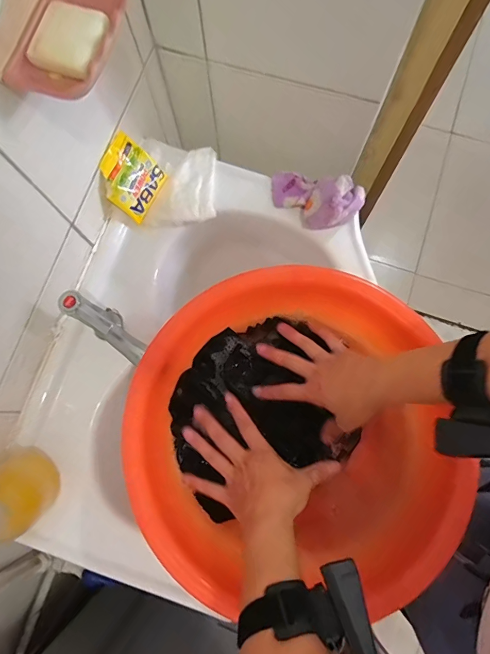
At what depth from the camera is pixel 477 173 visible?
1.452m

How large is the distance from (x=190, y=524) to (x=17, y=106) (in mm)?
453

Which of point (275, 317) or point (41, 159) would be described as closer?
point (41, 159)

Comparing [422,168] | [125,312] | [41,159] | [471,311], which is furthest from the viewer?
[422,168]

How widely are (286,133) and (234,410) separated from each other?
1.507ft

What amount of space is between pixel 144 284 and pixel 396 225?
57.01 inches

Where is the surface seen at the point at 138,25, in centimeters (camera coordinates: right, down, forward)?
(-14.0, -39.6, 52.1)

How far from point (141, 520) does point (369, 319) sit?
1.087 feet

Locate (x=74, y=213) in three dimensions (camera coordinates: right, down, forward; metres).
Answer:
(-0.218, -0.145, 0.506)

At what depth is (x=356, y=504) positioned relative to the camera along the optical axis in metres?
0.494

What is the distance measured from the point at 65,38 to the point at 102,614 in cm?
87.4

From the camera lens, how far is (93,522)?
509mm

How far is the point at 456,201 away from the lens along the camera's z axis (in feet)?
5.071

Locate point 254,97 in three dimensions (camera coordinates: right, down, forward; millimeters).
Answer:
(14, -345, 596)

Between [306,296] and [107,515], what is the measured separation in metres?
0.385

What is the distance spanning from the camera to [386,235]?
5.825 ft

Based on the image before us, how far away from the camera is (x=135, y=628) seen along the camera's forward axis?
739mm

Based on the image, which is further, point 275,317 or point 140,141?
point 140,141

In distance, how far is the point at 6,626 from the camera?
72.2cm

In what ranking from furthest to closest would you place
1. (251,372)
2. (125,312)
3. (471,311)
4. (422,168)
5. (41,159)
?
(422,168)
(471,311)
(125,312)
(251,372)
(41,159)

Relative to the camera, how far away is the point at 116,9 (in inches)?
13.84

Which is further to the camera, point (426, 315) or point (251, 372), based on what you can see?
point (426, 315)

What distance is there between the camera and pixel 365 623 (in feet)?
0.985
